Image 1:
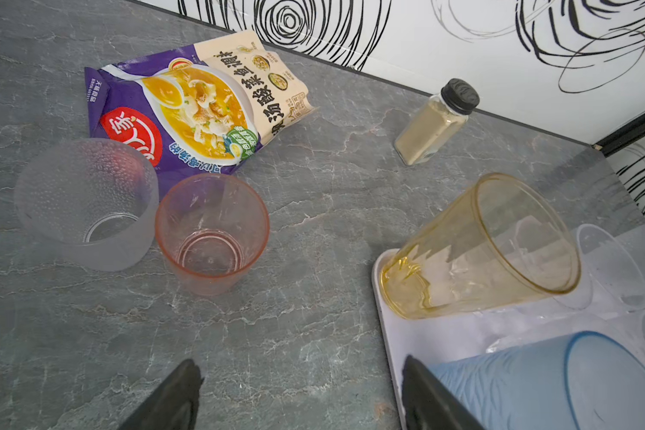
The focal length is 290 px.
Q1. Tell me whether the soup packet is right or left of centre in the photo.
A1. left

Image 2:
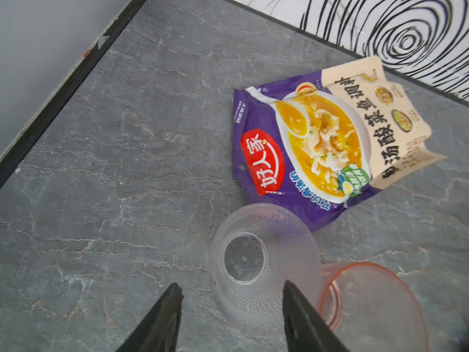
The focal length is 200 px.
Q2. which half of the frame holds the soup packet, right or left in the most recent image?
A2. right

